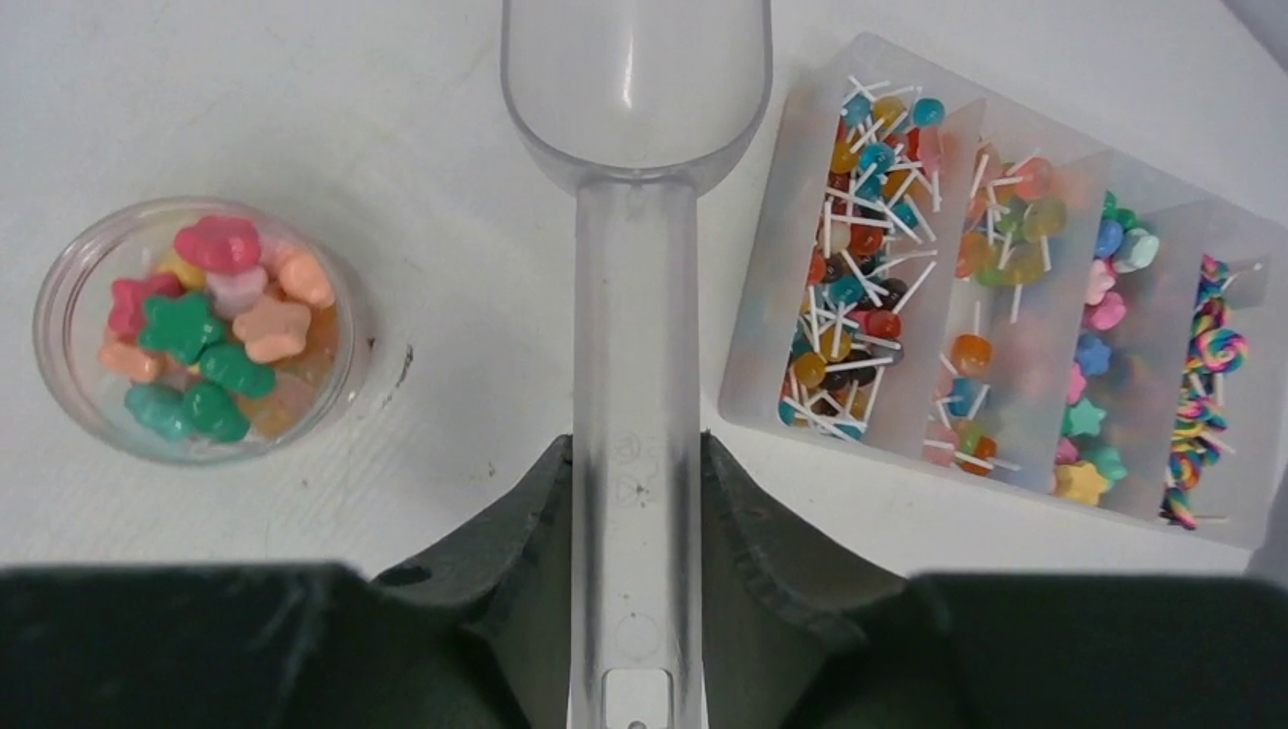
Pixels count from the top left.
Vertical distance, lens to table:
28.4cm
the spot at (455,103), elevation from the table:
0.0cm
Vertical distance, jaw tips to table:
14.0cm
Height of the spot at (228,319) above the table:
3.8cm
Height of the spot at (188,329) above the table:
4.8cm
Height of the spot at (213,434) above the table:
4.3cm
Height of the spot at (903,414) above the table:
4.0cm
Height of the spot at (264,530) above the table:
0.0cm
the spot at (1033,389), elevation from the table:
3.6cm
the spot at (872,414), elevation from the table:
2.7cm
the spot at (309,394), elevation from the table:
4.7cm
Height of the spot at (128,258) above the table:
4.7cm
